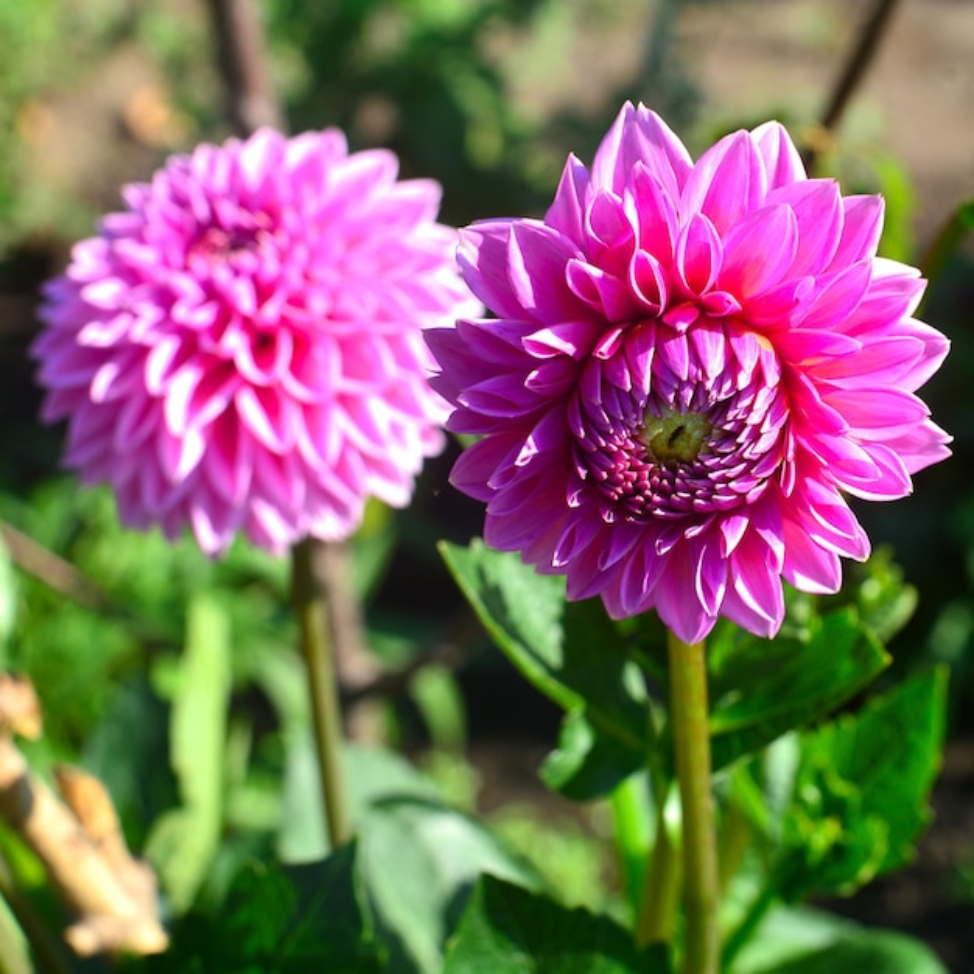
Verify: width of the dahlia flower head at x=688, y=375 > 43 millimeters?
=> Yes.
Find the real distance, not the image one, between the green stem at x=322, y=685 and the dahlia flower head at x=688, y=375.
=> Approx. 228 millimeters.
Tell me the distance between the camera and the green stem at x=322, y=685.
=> Approx. 562 millimeters.
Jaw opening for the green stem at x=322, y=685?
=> Approx. 7 millimeters.
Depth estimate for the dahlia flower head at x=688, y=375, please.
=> Approx. 367 millimeters.
